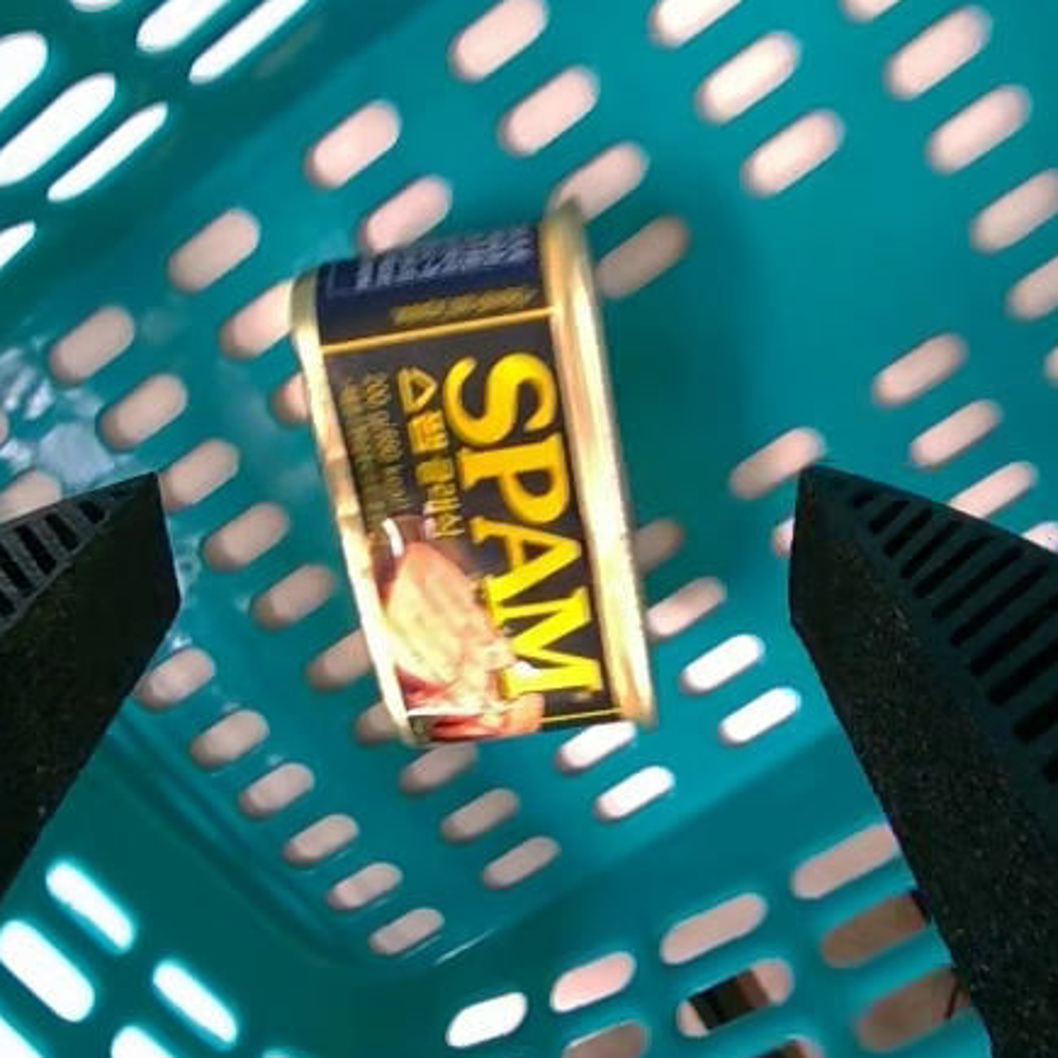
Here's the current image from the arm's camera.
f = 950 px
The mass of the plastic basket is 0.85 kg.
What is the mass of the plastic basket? The plastic basket has a mass of 0.85 kg.
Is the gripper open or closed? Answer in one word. Open
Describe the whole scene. A SPAM can with a dark label and gold-coloured rims lies on its side in a teal plastic basket. The basket has rows of elongated holes, and a pale surface shows through many of them. Two black gripper fingers reach in from the left and right edges.
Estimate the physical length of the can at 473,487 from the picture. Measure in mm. It comes to about 91 millimetres.
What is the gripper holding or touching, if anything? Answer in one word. Nothing
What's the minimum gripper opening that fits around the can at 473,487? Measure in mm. Around 50 millimetres, I'd say.
